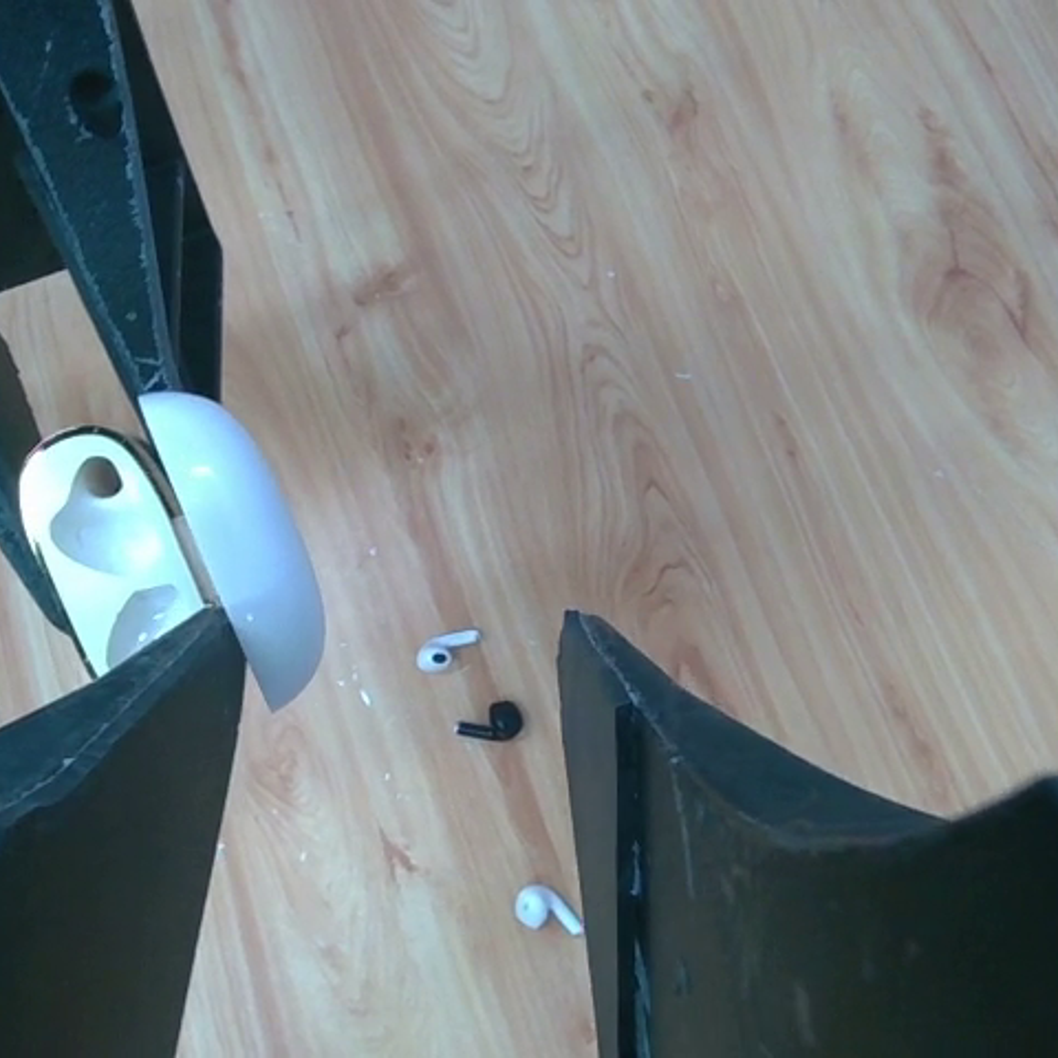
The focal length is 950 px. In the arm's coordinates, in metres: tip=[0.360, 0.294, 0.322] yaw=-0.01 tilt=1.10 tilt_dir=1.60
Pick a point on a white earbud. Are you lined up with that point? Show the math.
White earbud: at (538, 902)
Going straight down, the gripper lands at: (478, 706)
Offset right in the image ~ 0.027 m
Offset up in the image ~ -0.086 m
Image right, in the arm's axes = (cos(yaw), sin(yaw)) = (cos(-0.01), sin(-0.01)) = (1.000, -0.010)
Image up, in the arm's axes = (-sin(yaw), cos(yaw)) = (0.010, 1.000)
Move = offset right * image right + offset up * image up = 0.027 * (1.000, -0.010) + (-0.086) * (0.010, 1.000) = (0.026, -0.086) m
Target = tip + move = (0.360, 0.294) + (0.026, -0.086) = (0.386, 0.208) m
Length of the move = sqrt(0.026**2 + (-0.086)**2) = 0.090 m
Lined up (within 0.02 m)? 0.090 >= 0.02, so no
